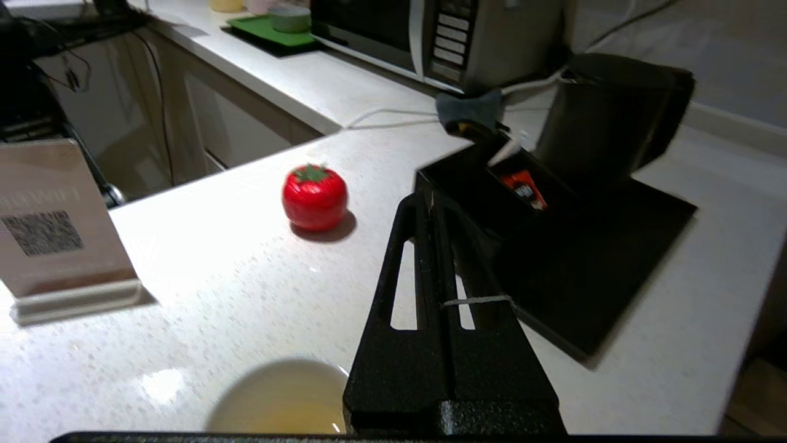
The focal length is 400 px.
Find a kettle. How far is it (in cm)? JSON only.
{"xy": [624, 96], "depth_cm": 42.5}
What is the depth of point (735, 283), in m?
0.475
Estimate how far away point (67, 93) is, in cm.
124.9
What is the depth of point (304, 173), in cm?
45.9
